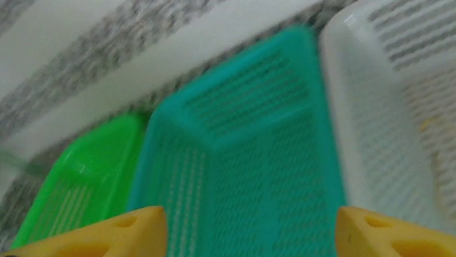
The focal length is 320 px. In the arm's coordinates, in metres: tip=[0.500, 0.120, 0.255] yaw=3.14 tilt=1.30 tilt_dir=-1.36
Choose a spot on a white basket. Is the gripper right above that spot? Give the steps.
White basket: at (356, 89)
Spot straight below the gripper: below the picture
Error right in the picture ≈ 0.011 m
Error up in the picture ≈ 0.176 m
Picture right, in the arm's axes = (cos(yaw), sin(yaw)) = (cos(3.14), sin(3.14)) = (-1.000, 0.002)
Picture up, in the arm's axes = (-sin(yaw), cos(yaw)) = (-0.002, -1.000)
Move = error right × picture right + error up × picture up = 0.011 × (-1.000, 0.002) + 0.176 × (-0.002, -1.000) = (-0.011, -0.176) m
Target = tip + move = (0.500, 0.120) + (-0.011, -0.176) = (0.489, -0.056) m
Distance to move = √((-0.011)² + (-0.176)²) = 0.176 m
Lined up (within 0.02 m)? 0.176 ≥ 0.02, so no
